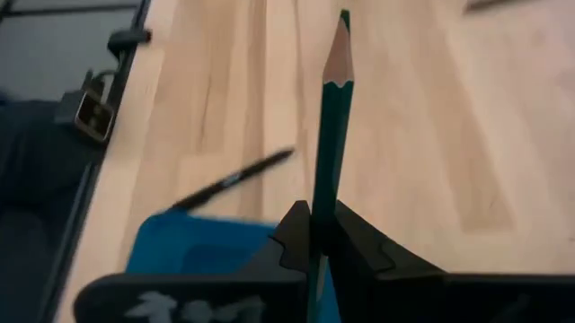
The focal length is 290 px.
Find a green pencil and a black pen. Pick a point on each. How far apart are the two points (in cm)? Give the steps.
Green pencil: at (334, 101), depth ~ 6.8 cm
Black pen: at (196, 200), depth ~ 29.2 cm
Offset in the image plane ~ 11.6 cm
Depth offset = 29.2 - 6.8 = 22.4 cm
Straight-line distance = sqrt(offset in the image plane**2 + depth offset**2) = sqrt(11.6**2 + 22.4**2) = 25.2 cm
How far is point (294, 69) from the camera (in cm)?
36.8
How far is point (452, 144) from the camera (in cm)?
30.7
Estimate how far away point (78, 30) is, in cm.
172.3
